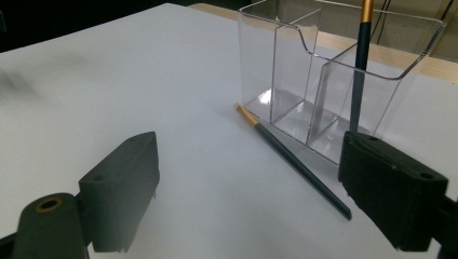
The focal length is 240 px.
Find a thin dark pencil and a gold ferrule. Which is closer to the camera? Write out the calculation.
Thin dark pencil: at (272, 140), depth ≈ 21.2 cm
Gold ferrule: at (243, 111), depth ≈ 24.2 cm
Comparison: 21.2 < 24.2
Closer: thin dark pencil
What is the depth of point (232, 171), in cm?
19.7
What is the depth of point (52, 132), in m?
0.25
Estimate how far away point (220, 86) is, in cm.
29.2
